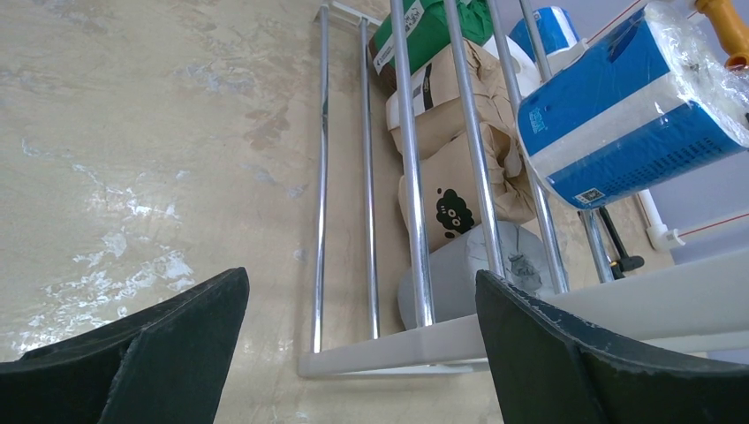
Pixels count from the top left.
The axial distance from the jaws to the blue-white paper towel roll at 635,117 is 11.6 cm.
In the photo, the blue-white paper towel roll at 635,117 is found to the right of the gripper.
